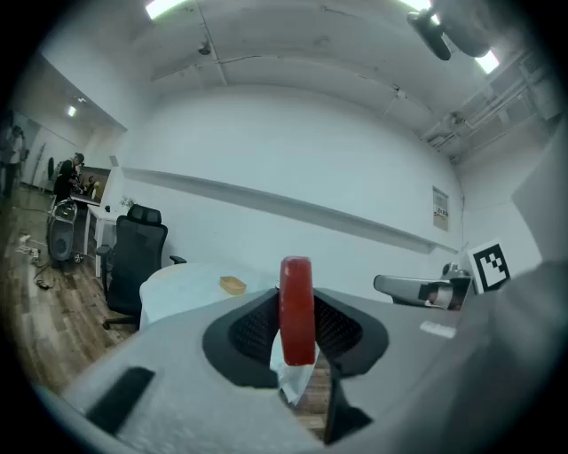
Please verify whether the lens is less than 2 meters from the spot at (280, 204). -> yes
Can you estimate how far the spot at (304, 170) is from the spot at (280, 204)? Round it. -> My estimate is 0.4 meters.
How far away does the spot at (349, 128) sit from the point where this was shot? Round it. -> The depth is 1.2 meters.
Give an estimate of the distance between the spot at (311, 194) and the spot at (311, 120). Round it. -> Close to 0.9 meters.
